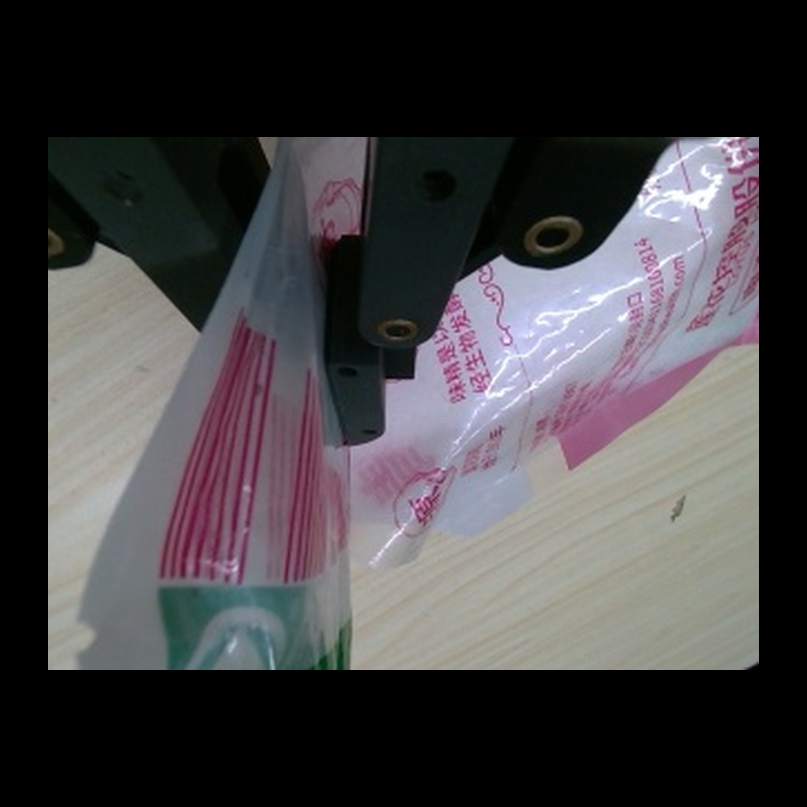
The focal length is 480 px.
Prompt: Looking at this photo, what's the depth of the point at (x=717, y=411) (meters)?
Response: 0.206 m

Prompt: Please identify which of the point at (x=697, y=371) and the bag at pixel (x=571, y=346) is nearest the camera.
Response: The bag at pixel (x=571, y=346)

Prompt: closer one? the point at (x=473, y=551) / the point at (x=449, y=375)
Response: The point at (x=449, y=375)

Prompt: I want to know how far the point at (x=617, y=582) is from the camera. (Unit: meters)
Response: 0.251 m

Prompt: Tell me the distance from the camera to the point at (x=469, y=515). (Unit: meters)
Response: 0.194 m

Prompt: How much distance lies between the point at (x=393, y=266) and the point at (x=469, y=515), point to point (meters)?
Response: 0.148 m

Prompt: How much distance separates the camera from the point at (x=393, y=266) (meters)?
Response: 0.063 m

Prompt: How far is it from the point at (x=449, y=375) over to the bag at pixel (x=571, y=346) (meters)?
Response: 0.039 m

